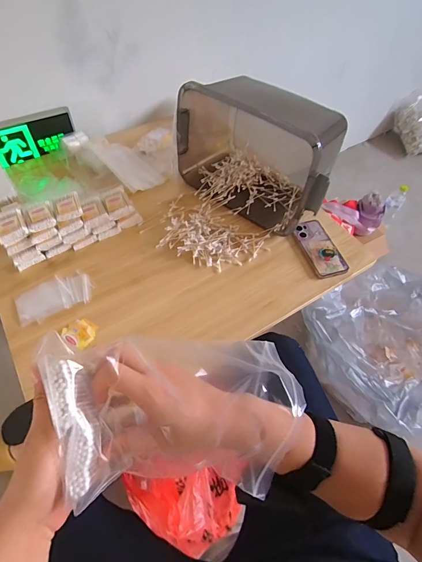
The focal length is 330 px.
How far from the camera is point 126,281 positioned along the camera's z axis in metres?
0.725

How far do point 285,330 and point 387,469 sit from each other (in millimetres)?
997

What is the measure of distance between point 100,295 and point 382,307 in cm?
101.2

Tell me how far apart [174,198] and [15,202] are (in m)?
0.377

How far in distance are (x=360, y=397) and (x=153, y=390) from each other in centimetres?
82.8

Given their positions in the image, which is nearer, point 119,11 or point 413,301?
point 119,11

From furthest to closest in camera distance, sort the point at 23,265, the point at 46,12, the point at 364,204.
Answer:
the point at 364,204 > the point at 46,12 > the point at 23,265

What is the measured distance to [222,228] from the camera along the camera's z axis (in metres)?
0.794

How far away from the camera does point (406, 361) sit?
1097mm

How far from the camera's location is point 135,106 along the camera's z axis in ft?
3.414

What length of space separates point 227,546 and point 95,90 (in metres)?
1.130

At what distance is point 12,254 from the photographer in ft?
2.297

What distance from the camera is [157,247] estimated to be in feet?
2.517

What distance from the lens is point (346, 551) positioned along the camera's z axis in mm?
397

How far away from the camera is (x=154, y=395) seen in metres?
0.291

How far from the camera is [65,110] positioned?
90.1 centimetres

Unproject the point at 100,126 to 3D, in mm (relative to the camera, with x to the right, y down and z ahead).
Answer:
(-345, -482, 1023)

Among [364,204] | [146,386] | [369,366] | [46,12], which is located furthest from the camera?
[364,204]

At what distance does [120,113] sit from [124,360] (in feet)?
3.128

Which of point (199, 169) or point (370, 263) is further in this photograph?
point (199, 169)

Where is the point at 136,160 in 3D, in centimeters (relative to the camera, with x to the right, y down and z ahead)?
(-20.9, -33.9, 92.2)

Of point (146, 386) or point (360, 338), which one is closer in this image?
point (146, 386)

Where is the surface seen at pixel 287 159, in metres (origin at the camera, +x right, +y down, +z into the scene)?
(0.262, -0.413, 1.112)
